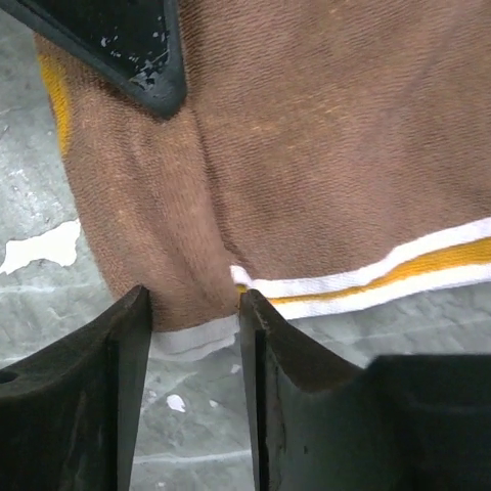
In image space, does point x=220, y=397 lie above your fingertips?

No.

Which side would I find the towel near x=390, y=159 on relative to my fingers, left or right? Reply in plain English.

Measured against the claw, the towel lies right.

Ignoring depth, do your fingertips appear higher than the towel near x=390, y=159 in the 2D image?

No.

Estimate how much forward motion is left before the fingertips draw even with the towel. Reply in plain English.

Only counting the approach direction, the towel is forward of the fingertip plane by 0.034 m.

